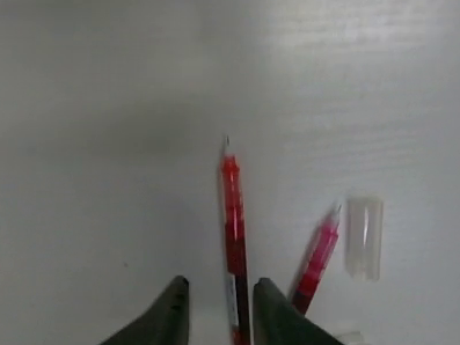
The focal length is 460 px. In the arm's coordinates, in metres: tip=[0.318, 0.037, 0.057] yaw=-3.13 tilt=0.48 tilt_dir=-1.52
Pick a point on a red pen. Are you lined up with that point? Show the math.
Red pen: pixel (238, 299)
Spot straight below the gripper: (224, 215)
Error right in the image ≈ 0.006 m
Error up in the image ≈ -0.046 m
Image right, in the arm's axes = (cos(yaw), sin(yaw)) = (cos(-3.13), sin(-3.13)) = (-1.000, -0.012)
Image up, in the arm's axes = (-sin(yaw), cos(yaw)) = (0.012, -1.000)
Move = error right * image right + error up * image up = 0.006 * (-1.000, -0.012) + (-0.046) * (0.012, -1.000) = (-0.007, 0.046) m
Target = tip + move = (0.318, 0.037) + (-0.007, 0.046) = (0.311, 0.083) m
Distance to move = sqrt((-0.007)^2 + 0.046^2) = 0.047 m
Lined up (within 0.02 m)? 0.047 >= 0.02, so no
